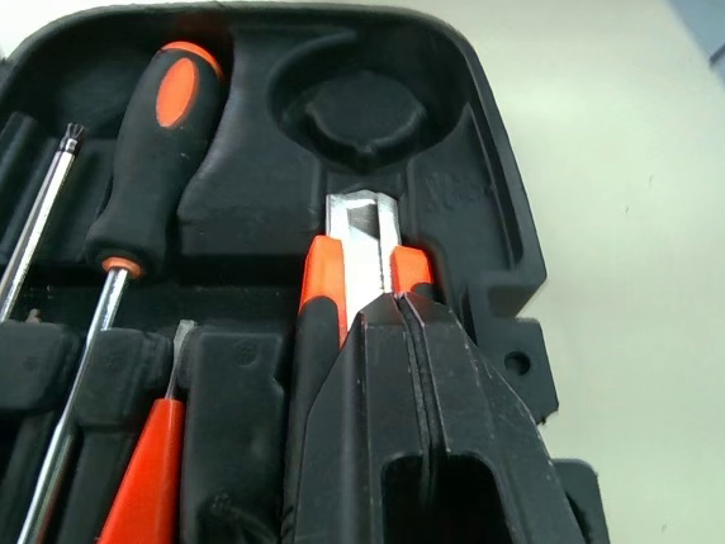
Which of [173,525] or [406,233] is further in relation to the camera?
[406,233]

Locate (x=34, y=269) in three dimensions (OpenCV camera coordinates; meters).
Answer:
(-0.085, -0.001, 0.128)

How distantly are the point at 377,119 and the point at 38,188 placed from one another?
3.95 inches

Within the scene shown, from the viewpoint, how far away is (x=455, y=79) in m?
0.153

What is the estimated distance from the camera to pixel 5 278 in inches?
4.62

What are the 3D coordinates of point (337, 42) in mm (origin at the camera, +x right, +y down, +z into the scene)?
(-8, -76, 166)

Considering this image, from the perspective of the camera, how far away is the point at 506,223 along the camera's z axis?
0.122 meters

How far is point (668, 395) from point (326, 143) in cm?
11.5

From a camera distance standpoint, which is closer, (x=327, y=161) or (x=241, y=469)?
(x=241, y=469)

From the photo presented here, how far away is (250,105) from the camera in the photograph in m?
0.148

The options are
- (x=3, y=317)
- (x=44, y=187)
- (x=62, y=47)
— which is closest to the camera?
(x=3, y=317)

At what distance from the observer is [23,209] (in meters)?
0.135

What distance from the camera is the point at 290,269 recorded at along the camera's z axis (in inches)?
5.13

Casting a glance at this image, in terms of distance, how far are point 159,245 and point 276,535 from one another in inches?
2.94

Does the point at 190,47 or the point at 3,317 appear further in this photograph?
the point at 190,47

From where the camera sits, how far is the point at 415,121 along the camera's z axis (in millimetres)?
154

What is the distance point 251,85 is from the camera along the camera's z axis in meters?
0.153

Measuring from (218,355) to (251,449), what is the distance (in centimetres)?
2.2

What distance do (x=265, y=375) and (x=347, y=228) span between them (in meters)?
0.043

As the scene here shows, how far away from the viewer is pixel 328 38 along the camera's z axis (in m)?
0.166

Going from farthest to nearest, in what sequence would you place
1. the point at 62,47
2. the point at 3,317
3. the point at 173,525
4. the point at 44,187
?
the point at 62,47
the point at 44,187
the point at 3,317
the point at 173,525

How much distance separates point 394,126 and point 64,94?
0.351ft

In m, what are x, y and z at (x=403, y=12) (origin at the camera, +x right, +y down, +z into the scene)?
(0.013, -0.083, 0.161)
